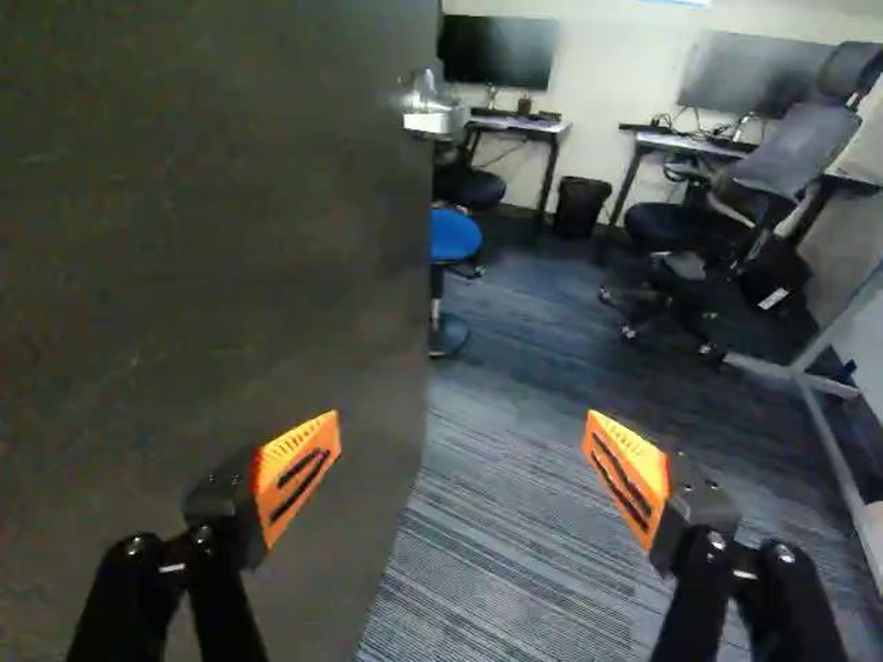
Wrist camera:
Prompt: Give the depth of the dark door relative to the camera. In feet, please. Use a full sentence.
Response: Looking through the camera, the dark door is about 0.6 ft away.

Prompt: Quick check: width of the bin, in feet? Use a full sentence.
Response: Width-wise, the bin comes in at 1.1 ft.

Prompt: Give the depth of the blue stool relative to the camera. In feet, please. Use a full sentence.
Response: In this image, the depth of the blue stool is roughly 4.0 ft.

Prompt: The bin and the office chair: which one is nearer to the camera? Use a full sentence.
Response: Of the bin and the office chair, the lower depth value goes to the office chair.

